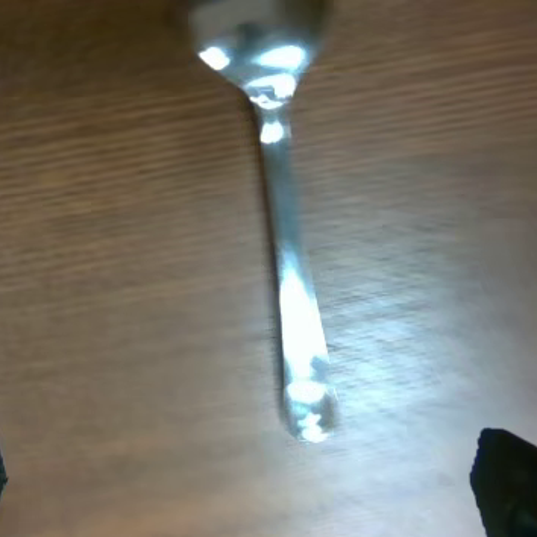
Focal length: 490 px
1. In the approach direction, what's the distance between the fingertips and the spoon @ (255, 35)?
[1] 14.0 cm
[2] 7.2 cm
2
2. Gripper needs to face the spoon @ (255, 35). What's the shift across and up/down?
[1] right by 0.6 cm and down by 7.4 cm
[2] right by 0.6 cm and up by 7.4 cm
2
